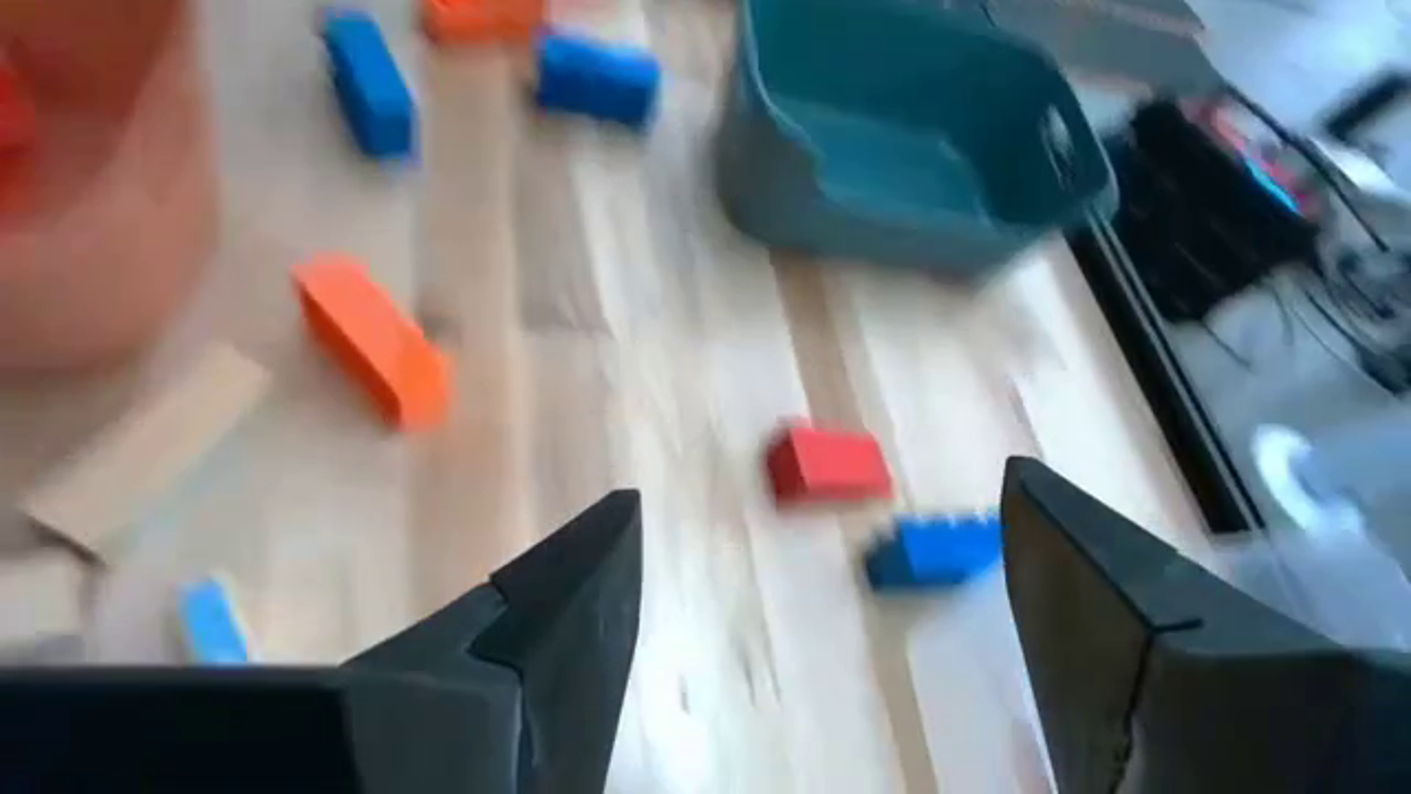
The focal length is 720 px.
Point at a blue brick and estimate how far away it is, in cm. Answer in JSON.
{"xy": [938, 552], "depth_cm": 28.5}
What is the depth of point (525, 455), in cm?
28.6
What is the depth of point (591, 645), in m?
0.08
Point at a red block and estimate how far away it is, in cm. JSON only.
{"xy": [825, 464], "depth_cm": 30.6}
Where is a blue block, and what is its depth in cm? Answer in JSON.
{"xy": [600, 80], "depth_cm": 37.0}
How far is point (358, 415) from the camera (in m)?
0.27
